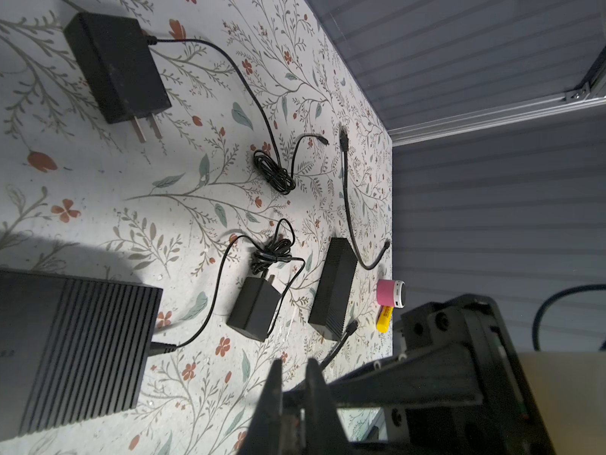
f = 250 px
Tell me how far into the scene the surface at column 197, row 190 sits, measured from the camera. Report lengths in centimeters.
Close to 21.6 cm.
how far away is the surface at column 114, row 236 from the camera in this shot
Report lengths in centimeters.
It's about 16.3 cm away.
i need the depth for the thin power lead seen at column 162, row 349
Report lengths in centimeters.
Around 17.0 cm.
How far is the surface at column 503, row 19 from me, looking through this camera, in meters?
The depth is 0.452 m.
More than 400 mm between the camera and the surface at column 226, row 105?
No.
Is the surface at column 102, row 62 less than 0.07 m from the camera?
No.
